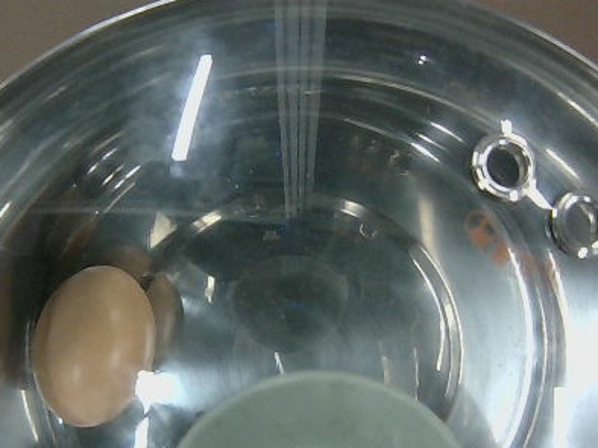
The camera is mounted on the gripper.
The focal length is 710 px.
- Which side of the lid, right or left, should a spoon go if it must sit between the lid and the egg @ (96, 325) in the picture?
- Left.
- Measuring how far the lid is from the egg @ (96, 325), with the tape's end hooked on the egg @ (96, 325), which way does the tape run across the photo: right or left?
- Right.
